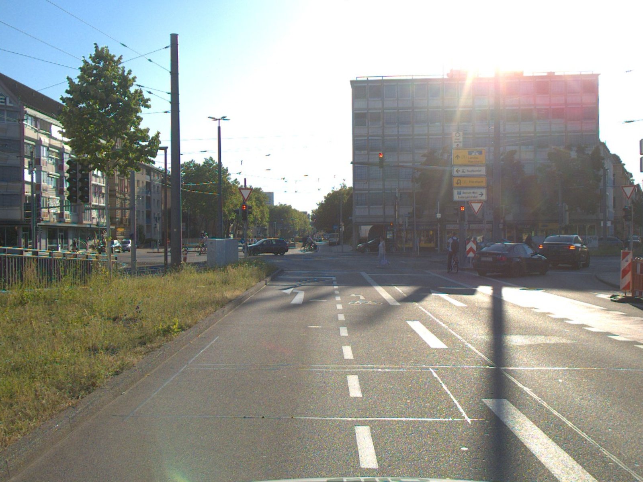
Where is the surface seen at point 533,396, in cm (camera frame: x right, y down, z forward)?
(212, 149, 646)

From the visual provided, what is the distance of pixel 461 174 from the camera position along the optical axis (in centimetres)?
3584

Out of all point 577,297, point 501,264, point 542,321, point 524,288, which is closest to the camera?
point 542,321

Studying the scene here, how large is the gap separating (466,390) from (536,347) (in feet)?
9.95

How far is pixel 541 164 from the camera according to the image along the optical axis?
71.9 meters

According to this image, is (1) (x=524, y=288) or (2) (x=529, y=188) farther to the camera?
(2) (x=529, y=188)

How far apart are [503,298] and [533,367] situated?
944cm

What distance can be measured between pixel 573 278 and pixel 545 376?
1907 cm

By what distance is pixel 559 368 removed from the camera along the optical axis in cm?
767

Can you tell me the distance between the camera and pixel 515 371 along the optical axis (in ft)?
24.8

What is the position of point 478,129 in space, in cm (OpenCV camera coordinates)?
(1875, -1274, 7691)

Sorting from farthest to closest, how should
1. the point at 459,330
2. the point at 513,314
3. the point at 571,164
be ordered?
1. the point at 571,164
2. the point at 513,314
3. the point at 459,330

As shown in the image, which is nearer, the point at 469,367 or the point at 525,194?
the point at 469,367

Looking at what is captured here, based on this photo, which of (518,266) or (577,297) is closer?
(577,297)

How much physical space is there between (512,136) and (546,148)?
168 inches

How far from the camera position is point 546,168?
76123 millimetres

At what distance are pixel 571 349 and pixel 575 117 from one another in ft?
239

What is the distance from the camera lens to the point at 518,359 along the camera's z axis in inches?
327

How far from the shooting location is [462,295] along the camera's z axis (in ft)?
58.6

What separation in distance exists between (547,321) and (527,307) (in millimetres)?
2497

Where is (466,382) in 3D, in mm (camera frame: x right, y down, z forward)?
(1547, 1438, 6875)

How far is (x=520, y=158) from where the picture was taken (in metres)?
76.5

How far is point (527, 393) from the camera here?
651 cm
